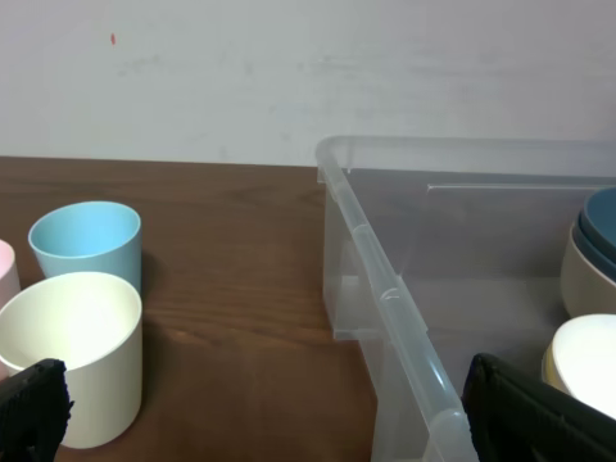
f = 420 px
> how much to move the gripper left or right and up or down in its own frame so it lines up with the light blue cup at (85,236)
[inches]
The gripper should go 5.5 in left and 3.1 in down.
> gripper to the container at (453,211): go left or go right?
I'd say right.
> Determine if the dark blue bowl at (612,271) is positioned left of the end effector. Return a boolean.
False
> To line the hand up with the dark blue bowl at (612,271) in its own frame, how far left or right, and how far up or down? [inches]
The in-plane displacement from the gripper axis to the dark blue bowl at (612,271) amounts to 9.3 in right and 2.8 in down.
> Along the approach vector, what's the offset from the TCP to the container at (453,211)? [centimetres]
Still 25.6 cm.
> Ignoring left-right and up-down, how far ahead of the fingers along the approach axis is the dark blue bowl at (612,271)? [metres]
Around 0.164 m to go.
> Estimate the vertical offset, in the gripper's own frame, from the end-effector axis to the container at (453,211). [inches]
The up/down offset of the container at (453,211) from the tool axis, in the gripper's own frame, is 2.7 in down.
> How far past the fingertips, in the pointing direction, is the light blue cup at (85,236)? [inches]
Looks like 9.1 in.
